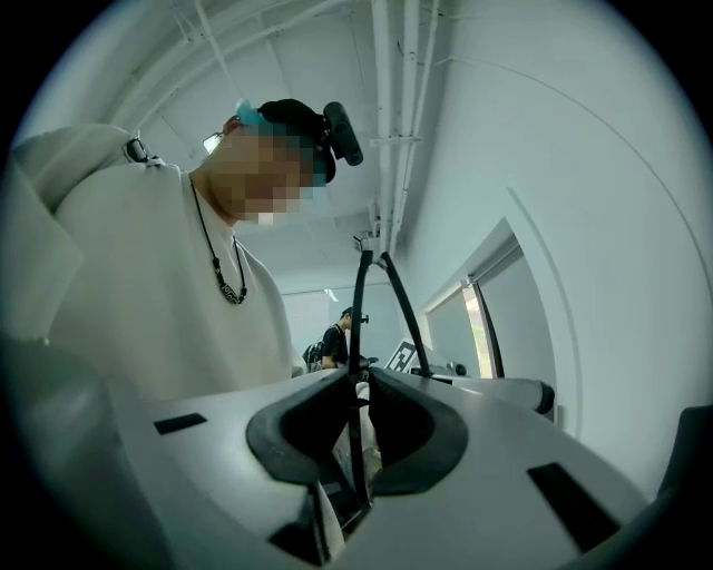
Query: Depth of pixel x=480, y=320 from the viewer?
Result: 117cm
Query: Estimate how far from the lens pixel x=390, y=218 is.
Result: 213cm
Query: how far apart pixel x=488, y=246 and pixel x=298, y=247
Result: 303cm
